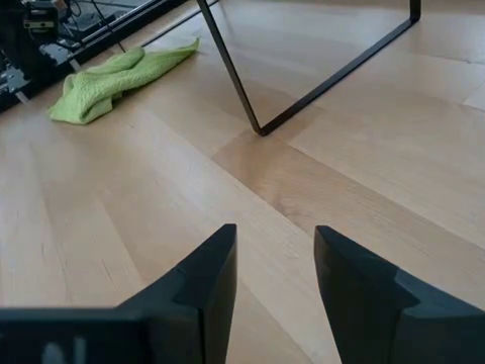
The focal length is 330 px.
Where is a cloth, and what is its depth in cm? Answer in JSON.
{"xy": [114, 81], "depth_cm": 41.9}
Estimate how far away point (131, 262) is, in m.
0.224
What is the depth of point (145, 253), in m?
0.226
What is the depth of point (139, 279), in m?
0.211
